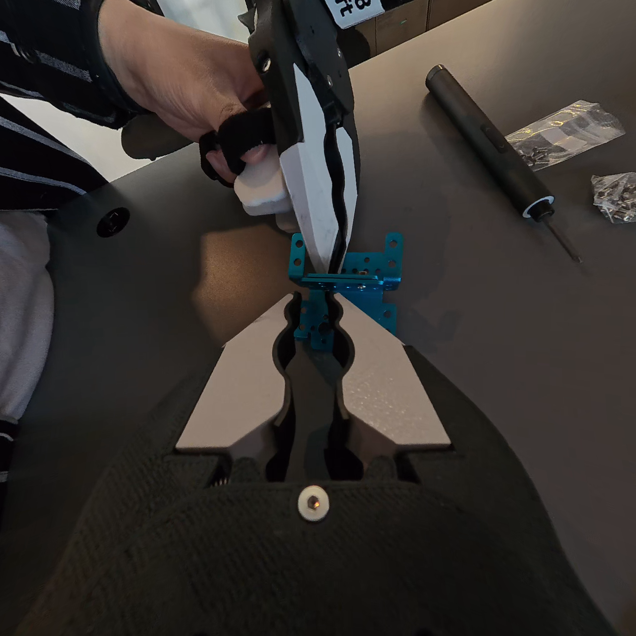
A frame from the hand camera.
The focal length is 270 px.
### Is point 228,634 farther from the camera than point 131,271?
No.

### Range to point 43,138? Reply in plain English.
Depth: 24.0 centimeters.

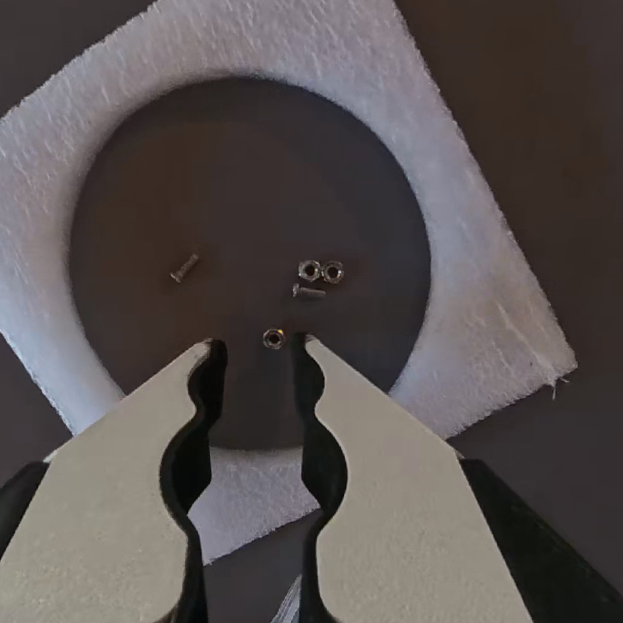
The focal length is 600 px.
### Is point 37,346 farther from the camera than point 169,384?
Yes.

### Range to point 499,530? Reply in plain English.
Depth: 8.1 centimeters.

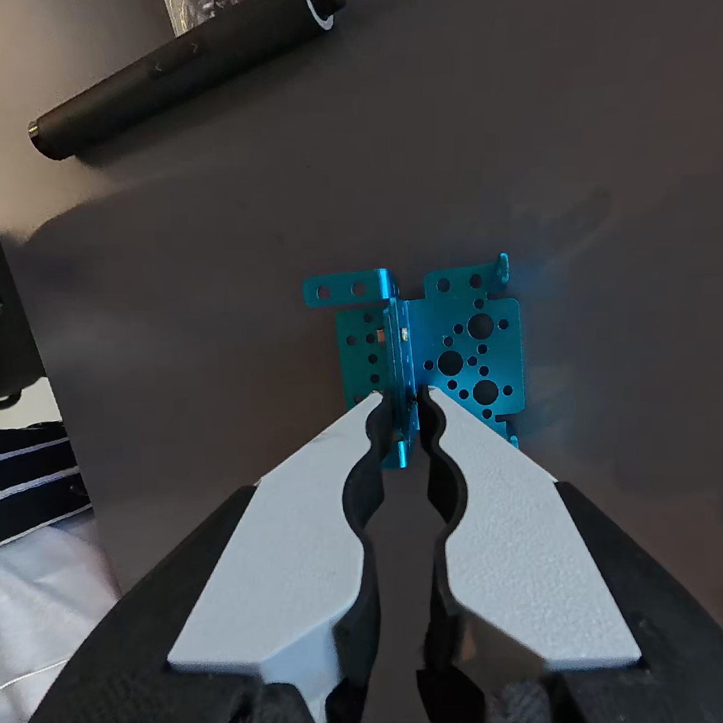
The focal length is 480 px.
### Is point 89,247 farther from the camera than point 511,411?
Yes.

### Range to point 492,256? Reply in plain English.
Depth: 15.2 centimeters.

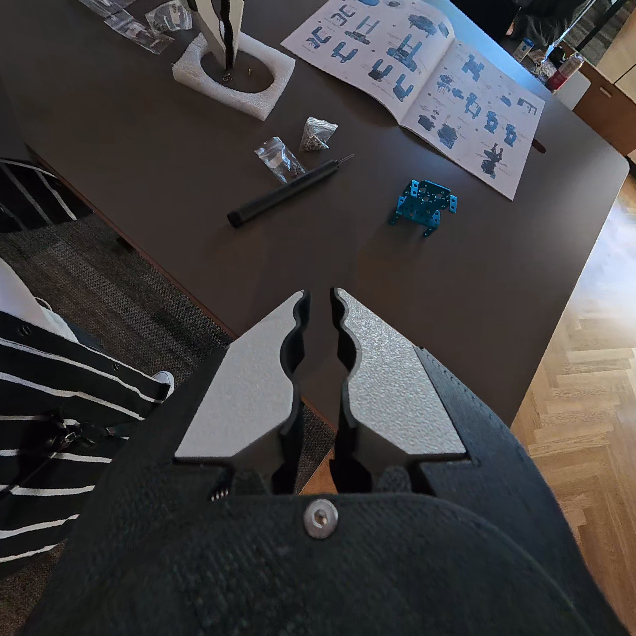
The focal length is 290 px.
### Is point 219,410 farther from the camera than point 514,290?
No.

### Range to point 21,601? Reply in plain English.
Depth: 90.2 centimeters.

